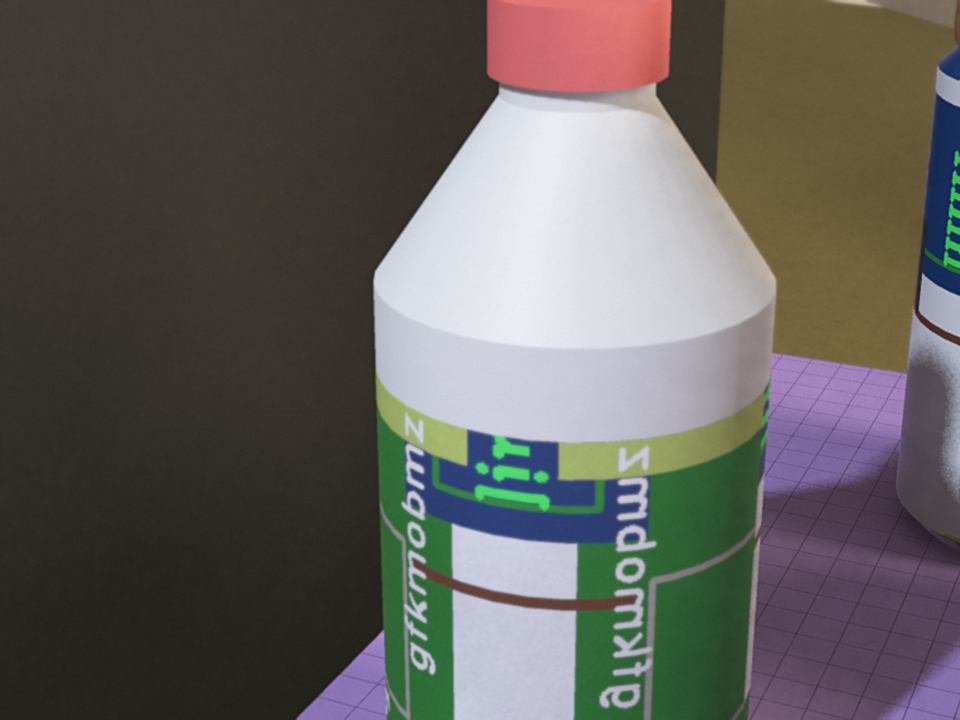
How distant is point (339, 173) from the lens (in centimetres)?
71.9

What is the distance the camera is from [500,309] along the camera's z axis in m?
0.256

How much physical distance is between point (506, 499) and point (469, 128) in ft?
1.749

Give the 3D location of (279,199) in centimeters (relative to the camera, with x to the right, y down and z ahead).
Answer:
(-8.5, -6.8, 69.4)

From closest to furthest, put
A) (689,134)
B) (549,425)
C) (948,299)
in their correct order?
1. (549,425)
2. (948,299)
3. (689,134)

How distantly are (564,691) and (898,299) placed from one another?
7.965ft

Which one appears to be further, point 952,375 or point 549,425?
point 952,375

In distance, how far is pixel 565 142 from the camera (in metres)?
0.260

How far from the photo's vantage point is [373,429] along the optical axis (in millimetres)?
779

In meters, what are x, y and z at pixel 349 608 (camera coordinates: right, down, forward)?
(-0.064, 0.121, 0.797)

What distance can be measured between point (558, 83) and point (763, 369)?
0.196ft

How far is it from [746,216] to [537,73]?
2827mm

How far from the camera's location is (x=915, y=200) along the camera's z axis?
3.127 meters

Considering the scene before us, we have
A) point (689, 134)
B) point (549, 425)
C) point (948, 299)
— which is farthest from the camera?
point (689, 134)

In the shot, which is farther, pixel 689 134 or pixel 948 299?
pixel 689 134

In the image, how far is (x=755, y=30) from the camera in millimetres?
4763

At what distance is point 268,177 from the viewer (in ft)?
2.252

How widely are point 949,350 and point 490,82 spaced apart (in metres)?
0.418

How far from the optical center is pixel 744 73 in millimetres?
4209

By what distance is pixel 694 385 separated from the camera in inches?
10.23

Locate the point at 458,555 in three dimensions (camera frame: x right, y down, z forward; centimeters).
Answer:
(-0.4, 3.3, 27.3)

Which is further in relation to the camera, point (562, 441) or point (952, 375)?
point (952, 375)

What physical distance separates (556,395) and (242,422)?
469 millimetres
